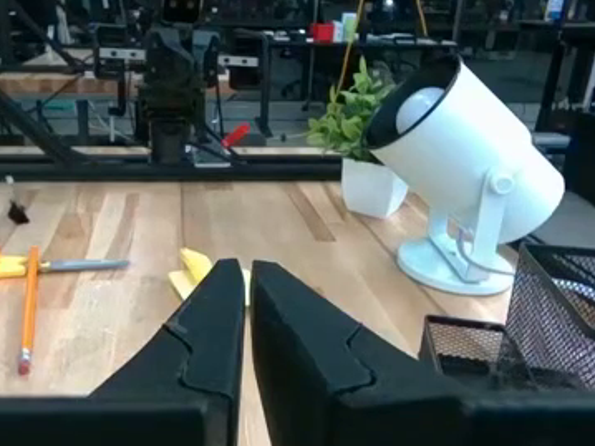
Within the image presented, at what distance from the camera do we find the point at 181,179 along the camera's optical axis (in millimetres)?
746

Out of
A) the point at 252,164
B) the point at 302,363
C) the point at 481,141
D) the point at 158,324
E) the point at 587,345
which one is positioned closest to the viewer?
the point at 302,363

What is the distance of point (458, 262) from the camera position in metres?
0.526

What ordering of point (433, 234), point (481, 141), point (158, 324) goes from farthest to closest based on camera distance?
point (433, 234)
point (481, 141)
point (158, 324)

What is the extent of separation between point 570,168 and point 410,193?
3.307m

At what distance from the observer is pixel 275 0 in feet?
14.150

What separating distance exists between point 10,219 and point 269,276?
579 millimetres

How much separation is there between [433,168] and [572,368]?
0.696ft

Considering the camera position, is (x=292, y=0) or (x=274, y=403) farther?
(x=292, y=0)

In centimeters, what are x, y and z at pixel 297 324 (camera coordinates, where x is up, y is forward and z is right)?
(-1.4, 8.0, 0.0)

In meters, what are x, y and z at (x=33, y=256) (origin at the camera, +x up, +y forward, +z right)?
(-0.032, 0.483, -0.250)

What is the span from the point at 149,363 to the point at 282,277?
0.037m

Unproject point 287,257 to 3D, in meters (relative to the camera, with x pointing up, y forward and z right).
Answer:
(-0.035, 0.554, -0.012)

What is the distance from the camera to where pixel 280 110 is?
5.262 metres

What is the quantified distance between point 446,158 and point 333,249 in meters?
0.165

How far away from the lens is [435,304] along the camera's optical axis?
495mm

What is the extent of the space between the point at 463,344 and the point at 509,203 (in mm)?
142

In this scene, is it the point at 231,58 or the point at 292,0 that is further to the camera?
the point at 292,0

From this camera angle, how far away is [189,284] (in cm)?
45.2

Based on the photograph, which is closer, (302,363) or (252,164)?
(302,363)

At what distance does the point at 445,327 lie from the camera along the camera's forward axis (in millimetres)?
394

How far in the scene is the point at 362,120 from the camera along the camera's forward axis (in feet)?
1.977

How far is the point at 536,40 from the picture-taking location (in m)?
4.612
